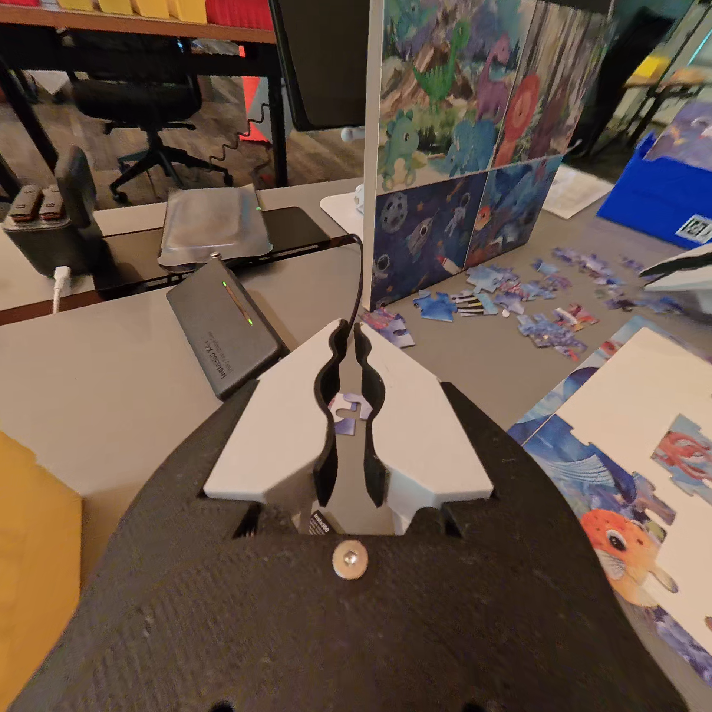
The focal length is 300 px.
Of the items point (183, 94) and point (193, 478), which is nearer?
point (193, 478)

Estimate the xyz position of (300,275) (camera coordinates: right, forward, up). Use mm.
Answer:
(-62, 333, 90)

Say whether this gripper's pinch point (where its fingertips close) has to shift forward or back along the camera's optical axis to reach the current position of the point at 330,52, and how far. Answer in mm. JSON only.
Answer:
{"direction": "forward", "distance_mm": 40}

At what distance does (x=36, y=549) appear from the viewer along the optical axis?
0.13 metres

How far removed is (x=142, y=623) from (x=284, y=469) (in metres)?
0.03

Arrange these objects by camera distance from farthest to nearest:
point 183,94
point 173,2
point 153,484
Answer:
point 183,94 > point 173,2 > point 153,484

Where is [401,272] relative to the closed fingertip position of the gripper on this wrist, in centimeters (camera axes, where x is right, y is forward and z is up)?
(4.6, 14.9, 7.0)

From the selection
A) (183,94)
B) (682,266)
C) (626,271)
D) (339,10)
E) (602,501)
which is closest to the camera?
(339,10)

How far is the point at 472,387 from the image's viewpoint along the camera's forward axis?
0.26 m

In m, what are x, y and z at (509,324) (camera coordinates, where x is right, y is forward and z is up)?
(0.165, 0.321, 0.034)

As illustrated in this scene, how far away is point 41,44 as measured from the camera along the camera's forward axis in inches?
35.98

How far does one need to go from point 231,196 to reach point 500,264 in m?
0.37

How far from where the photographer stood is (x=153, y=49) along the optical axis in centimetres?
109.8

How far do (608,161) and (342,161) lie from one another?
2845 millimetres

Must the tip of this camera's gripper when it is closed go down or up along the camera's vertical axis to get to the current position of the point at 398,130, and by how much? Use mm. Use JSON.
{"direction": "up", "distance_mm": 146}

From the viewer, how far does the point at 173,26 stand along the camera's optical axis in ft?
3.21

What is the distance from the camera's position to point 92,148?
2041mm

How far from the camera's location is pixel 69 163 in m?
0.25

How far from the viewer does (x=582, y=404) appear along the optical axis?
0.26 metres

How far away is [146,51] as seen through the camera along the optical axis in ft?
3.58

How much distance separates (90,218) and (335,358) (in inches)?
12.37

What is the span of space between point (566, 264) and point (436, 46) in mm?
334

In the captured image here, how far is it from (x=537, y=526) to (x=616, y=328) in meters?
0.39

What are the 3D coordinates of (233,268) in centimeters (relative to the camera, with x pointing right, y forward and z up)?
(-13.3, 32.6, 9.6)

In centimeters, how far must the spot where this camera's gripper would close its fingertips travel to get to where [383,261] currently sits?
14.6

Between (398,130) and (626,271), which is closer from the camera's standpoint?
(398,130)

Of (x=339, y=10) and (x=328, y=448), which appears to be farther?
(x=339, y=10)
